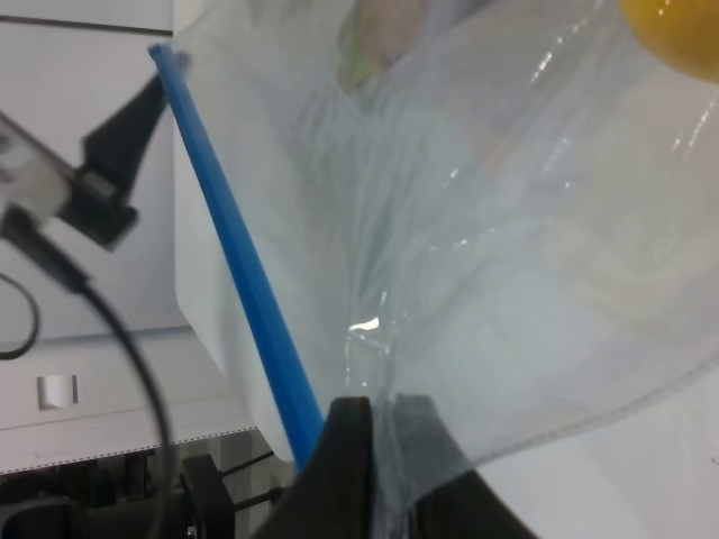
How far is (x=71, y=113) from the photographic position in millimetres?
788

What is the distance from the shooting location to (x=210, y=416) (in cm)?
151.6

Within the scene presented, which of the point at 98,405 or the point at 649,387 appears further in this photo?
the point at 98,405

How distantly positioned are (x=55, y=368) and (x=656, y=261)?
1.351 meters

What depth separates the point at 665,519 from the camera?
9.0 centimetres

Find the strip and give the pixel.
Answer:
[236, 281]

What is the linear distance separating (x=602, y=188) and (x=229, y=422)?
1.393 meters

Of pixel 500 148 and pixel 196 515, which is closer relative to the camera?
pixel 500 148

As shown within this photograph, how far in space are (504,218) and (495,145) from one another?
3.3cm

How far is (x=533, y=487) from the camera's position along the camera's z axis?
0.943 feet

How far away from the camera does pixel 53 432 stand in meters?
1.428

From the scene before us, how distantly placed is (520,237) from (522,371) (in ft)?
0.181

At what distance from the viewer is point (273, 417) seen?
0.577 m

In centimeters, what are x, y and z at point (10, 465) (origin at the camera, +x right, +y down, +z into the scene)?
(-72.1, 40.0, 141.9)

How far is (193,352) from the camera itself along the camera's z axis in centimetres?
141.7

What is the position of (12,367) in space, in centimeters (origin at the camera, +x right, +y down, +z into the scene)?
(-67.4, 18.7, 133.6)

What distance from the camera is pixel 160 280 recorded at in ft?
3.059

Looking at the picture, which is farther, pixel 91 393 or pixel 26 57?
pixel 91 393
